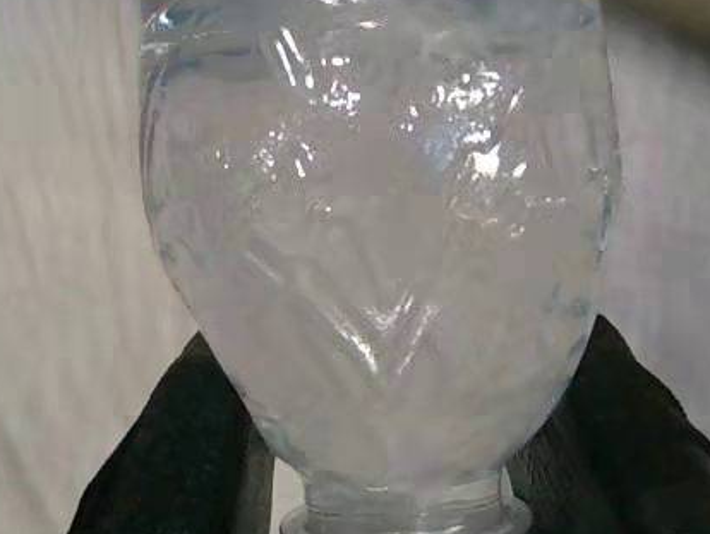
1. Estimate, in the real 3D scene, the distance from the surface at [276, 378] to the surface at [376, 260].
1.6 cm
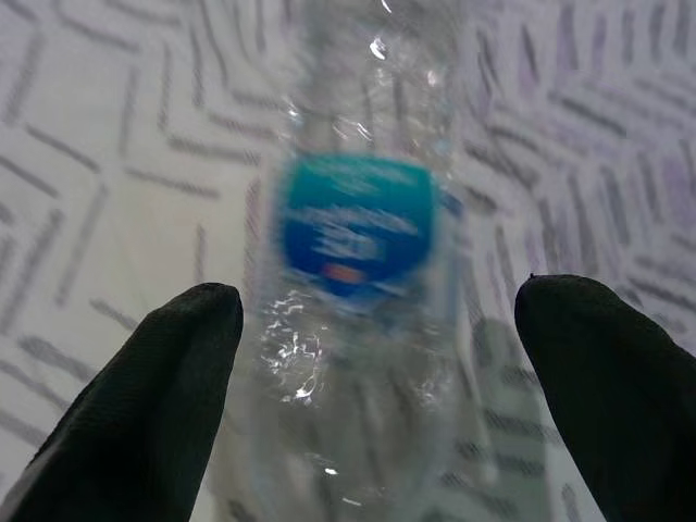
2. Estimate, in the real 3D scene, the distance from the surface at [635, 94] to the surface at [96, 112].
24.2 cm
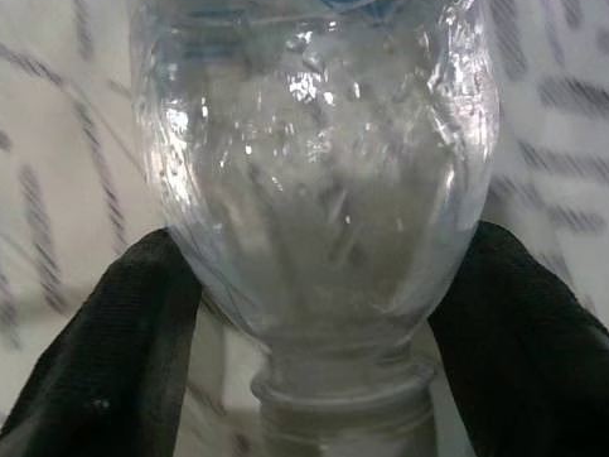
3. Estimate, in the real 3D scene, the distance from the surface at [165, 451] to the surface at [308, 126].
5.5 cm
